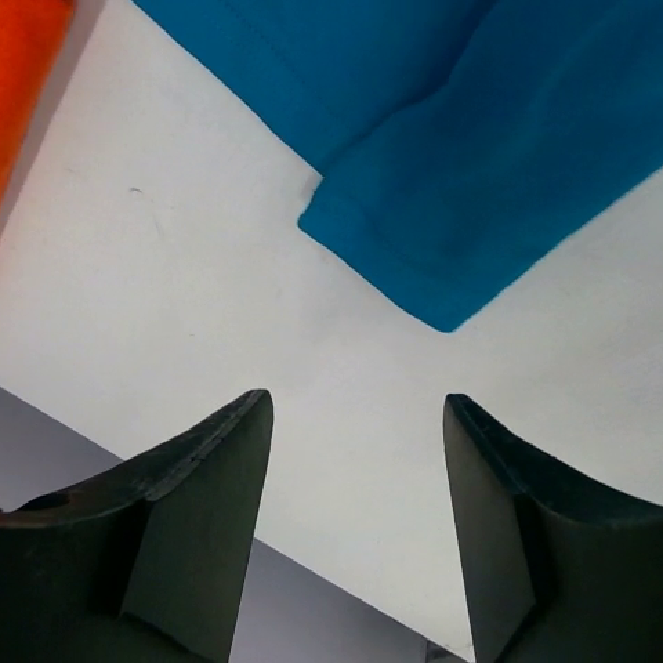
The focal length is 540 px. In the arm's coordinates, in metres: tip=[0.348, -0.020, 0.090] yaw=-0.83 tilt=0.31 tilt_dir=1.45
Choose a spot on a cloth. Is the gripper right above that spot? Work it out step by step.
Cloth: pixel (0, 44)
Spot straight below the gripper: (393, 295)
Error right in the picture ≈ -0.117 m
Error up in the picture ≈ 0.078 m
Picture right, in the arm's axes = (cos(yaw), sin(yaw)) = (cos(-0.83), sin(-0.83)) = (0.675, -0.738)
Picture up, in the arm's axes = (-sin(yaw), cos(yaw)) = (0.738, 0.675)
Move = error right · picture right + error up · picture up = -0.117 · (0.675, -0.738) + 0.078 · (0.738, 0.675) = (-0.021, 0.139) m
Goal = tip + move = (0.348, -0.020) + (-0.021, 0.139) = (0.327, 0.119) m
Distance to move = √((-0.021)² + 0.139²) = 0.141 m
Lined up (within 0.02 m)? 0.141 ≥ 0.02, so no
